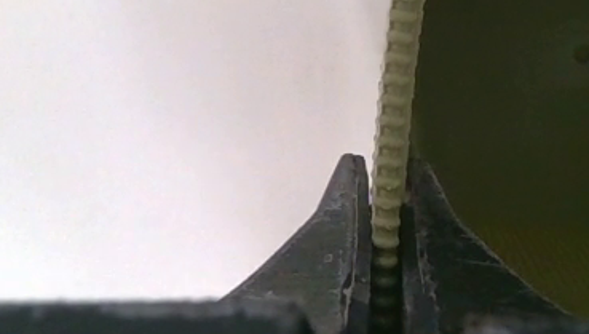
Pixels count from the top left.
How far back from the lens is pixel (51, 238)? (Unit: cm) approximately 43.2 cm
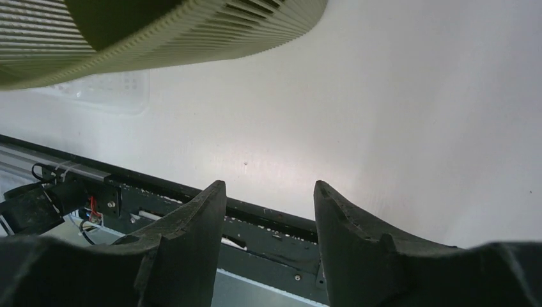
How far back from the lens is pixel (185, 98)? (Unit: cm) approximately 45.6 cm
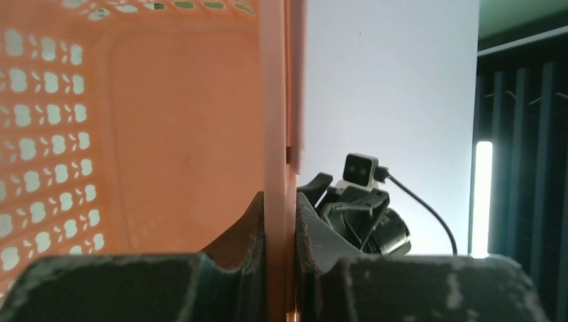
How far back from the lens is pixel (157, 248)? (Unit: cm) approximately 26.3 cm
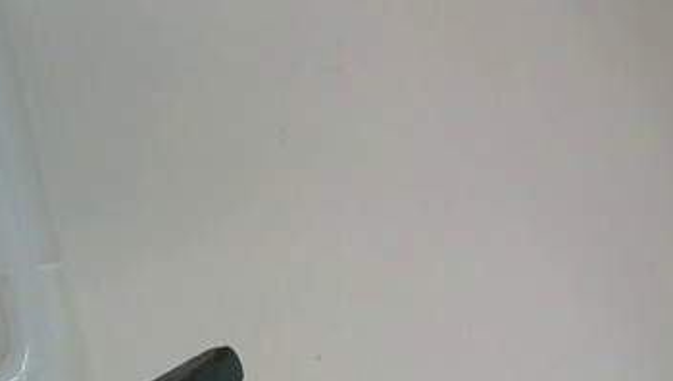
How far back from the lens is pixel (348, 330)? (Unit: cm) approximately 35.7 cm
